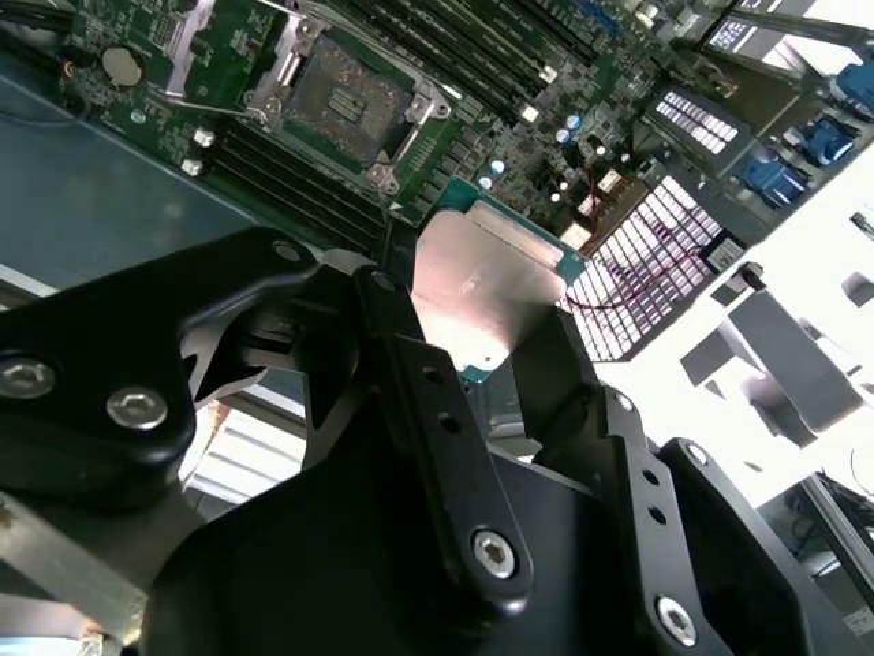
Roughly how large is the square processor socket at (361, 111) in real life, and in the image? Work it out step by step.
Actual span ≈ 6.0 cm
Edges: (299, 79), (396, 130)
Span in pixels = √((396 - 299)² + (130 - 79)²) = 110 px
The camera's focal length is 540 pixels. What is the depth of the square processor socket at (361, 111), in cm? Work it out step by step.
Distance from the camera = focal length × actual span / span in pixels = 540 × 6.0 / 110 = 29.5 cm
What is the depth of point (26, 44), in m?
0.31
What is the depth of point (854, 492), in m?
1.64
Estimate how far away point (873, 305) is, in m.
0.39
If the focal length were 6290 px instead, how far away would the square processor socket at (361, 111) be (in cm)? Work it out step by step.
Distance from the camera = focal length × actual span / span in pixels = 6290 × 6.0 / 110 = 343.1 cm
